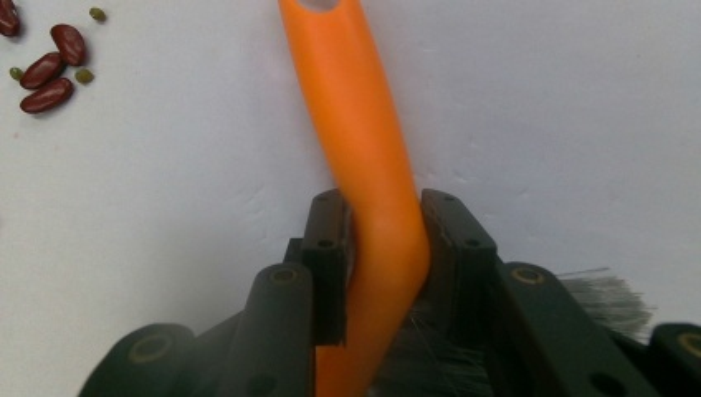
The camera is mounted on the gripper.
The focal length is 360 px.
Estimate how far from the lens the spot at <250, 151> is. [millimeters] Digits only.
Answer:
117
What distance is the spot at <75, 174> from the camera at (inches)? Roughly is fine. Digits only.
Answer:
5
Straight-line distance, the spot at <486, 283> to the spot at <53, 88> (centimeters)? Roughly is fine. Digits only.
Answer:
15
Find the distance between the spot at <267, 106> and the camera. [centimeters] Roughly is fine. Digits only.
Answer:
12
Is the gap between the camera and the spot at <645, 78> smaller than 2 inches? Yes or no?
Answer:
No
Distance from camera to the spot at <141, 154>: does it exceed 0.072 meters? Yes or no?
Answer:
Yes
